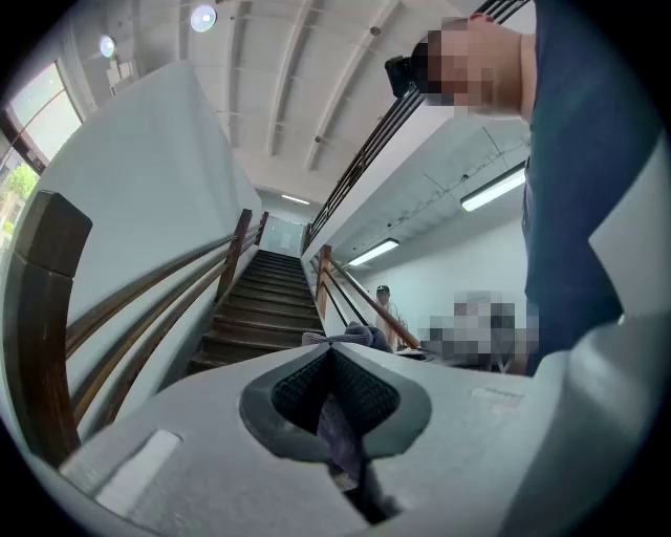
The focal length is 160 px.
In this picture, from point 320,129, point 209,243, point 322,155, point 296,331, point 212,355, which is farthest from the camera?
point 322,155

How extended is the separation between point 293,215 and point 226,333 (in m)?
6.082

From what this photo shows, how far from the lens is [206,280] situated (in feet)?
4.068

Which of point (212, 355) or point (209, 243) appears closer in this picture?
point (212, 355)

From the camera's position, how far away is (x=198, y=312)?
1.247 meters

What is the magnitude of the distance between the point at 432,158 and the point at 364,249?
2123 millimetres

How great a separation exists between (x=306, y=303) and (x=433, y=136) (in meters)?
2.270

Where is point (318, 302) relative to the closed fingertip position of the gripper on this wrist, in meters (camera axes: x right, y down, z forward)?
(-0.246, 0.433, 2.117)

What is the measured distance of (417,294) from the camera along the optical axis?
6.925 feet

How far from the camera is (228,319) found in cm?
130.2

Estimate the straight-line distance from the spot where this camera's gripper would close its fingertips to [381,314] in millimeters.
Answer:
1009

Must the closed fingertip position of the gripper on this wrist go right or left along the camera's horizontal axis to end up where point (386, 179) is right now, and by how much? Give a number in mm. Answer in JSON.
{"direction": "right", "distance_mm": 431}

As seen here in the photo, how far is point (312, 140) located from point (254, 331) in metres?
5.213

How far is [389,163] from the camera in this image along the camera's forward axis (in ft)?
3.872

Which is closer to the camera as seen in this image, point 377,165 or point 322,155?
point 377,165

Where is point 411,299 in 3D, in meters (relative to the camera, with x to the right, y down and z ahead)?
(1.140, 0.457, 2.191)

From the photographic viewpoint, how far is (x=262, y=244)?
5730 millimetres

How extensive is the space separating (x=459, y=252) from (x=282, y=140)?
5.444 meters

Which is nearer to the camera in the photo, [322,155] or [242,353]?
[242,353]

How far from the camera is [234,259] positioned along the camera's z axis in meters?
1.909

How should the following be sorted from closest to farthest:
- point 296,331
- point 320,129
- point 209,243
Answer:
point 209,243, point 296,331, point 320,129

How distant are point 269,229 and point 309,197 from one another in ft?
7.272

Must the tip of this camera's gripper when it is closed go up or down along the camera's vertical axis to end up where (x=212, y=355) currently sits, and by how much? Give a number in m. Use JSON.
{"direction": "down", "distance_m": 0.644}

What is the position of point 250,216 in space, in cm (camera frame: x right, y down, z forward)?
(-125.7, -77.6, 212.0)

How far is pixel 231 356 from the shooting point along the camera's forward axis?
3.515 feet

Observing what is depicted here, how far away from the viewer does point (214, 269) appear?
1.500m

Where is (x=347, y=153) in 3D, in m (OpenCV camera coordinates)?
(0.403, -3.640, 4.333)
